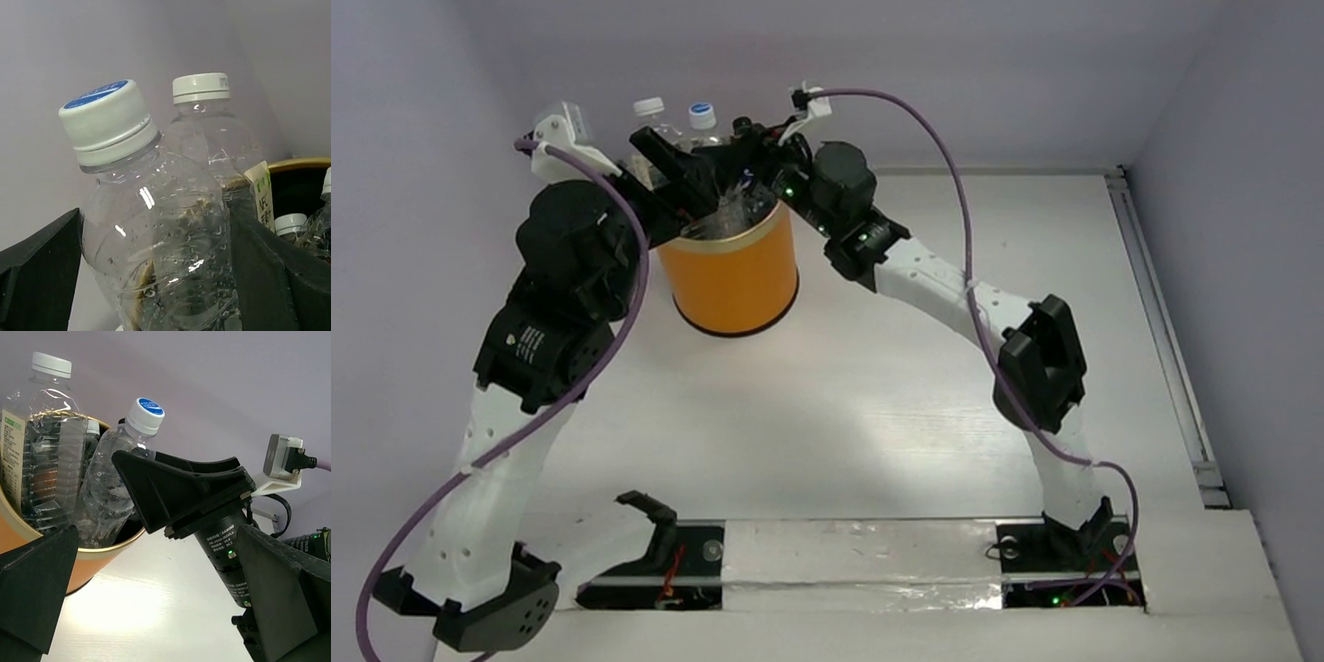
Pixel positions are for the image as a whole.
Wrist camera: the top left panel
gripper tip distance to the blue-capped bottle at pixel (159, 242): 0.9 inches
